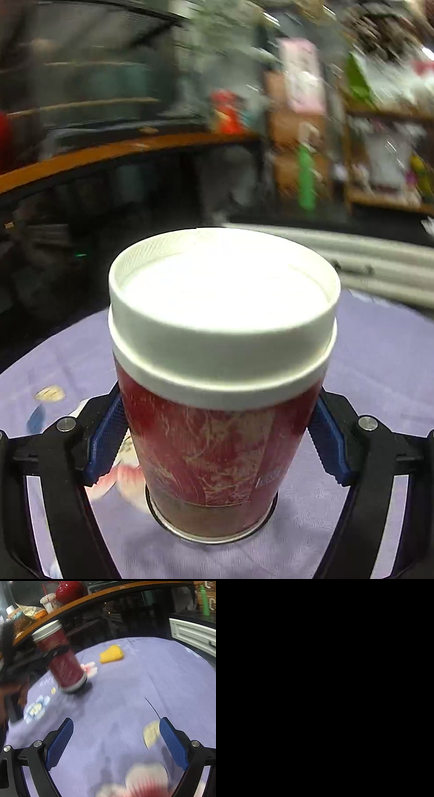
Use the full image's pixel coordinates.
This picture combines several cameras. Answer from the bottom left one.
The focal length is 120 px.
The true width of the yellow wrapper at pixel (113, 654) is 9 centimetres.
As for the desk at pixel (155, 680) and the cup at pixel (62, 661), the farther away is the desk.
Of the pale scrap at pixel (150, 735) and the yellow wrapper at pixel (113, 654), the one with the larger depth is the yellow wrapper.
